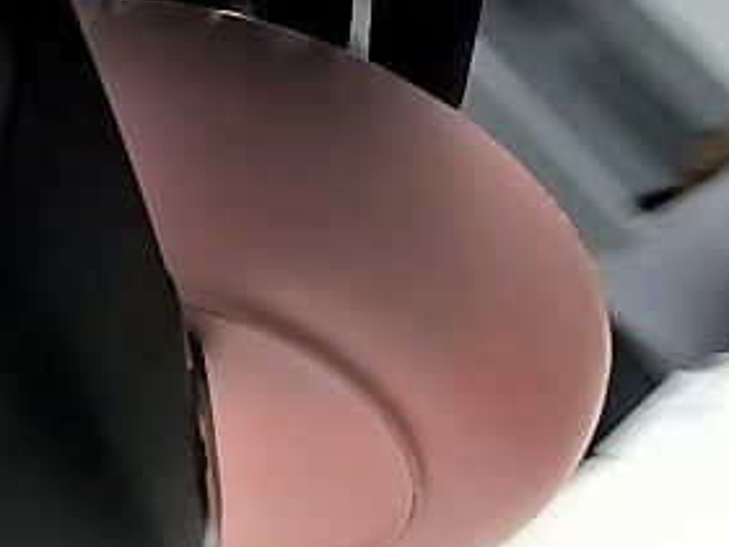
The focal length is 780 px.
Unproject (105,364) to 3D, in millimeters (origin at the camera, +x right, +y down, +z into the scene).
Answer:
(-21, 8, 63)

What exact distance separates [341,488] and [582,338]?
4.3 centimetres

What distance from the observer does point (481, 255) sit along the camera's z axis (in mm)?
113

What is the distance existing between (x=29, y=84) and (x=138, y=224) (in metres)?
0.018

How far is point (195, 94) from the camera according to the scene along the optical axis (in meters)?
0.097

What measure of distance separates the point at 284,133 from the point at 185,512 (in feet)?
0.155

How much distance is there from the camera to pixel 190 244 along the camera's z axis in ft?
0.324

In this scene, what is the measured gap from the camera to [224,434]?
0.380 ft

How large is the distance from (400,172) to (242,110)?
0.023 m

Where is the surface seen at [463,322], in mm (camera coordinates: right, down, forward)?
(13, 7, 114)

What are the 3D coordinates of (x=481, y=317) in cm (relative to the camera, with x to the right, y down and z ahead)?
(1.6, 0.6, 11.5)

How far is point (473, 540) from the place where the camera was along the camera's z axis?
136mm

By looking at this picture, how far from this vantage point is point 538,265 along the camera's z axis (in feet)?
0.386

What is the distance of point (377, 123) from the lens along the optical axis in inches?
4.06

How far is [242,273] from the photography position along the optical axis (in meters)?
0.102

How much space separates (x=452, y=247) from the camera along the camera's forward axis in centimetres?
11.1
